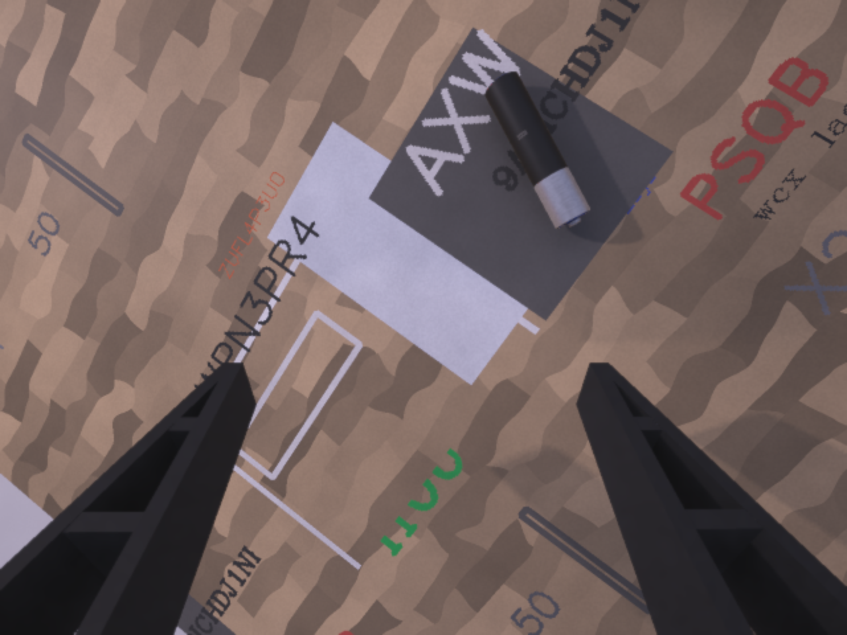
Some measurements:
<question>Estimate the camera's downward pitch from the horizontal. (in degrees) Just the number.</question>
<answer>77</answer>
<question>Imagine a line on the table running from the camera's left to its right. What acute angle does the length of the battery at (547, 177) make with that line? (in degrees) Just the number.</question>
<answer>61</answer>
